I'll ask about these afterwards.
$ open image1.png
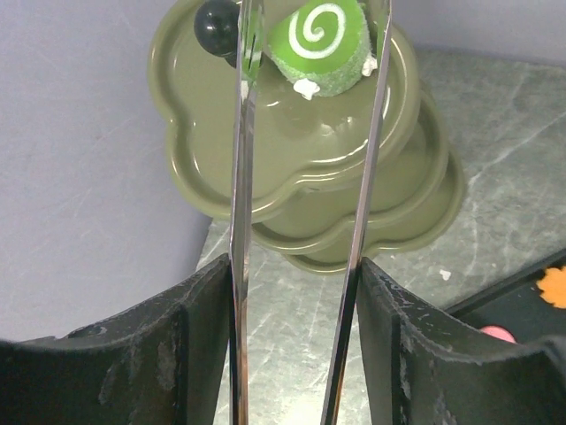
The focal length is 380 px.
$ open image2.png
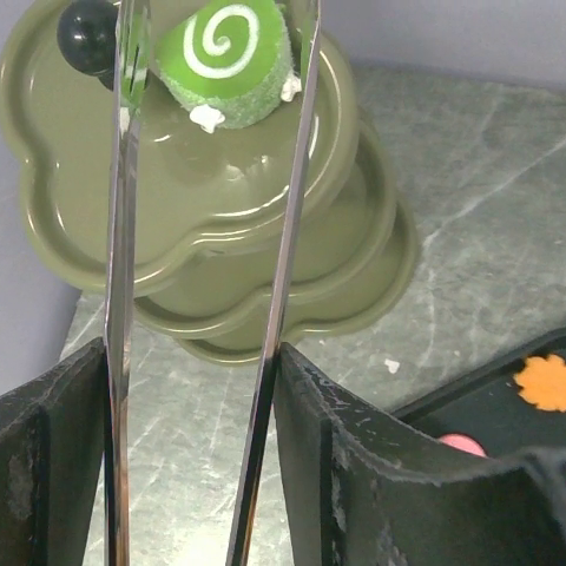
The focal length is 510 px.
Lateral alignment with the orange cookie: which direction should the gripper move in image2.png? right
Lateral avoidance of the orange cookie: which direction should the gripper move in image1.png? left
